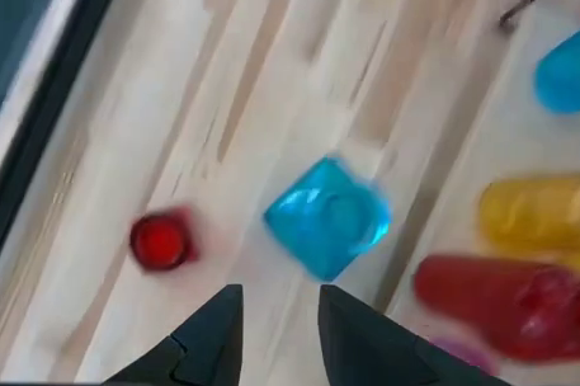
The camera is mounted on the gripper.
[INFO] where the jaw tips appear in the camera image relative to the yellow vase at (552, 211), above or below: Below.
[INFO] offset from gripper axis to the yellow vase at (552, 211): Right by 19.6 cm; down by 2.6 cm.
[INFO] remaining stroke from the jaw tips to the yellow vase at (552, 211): 17.0 cm.
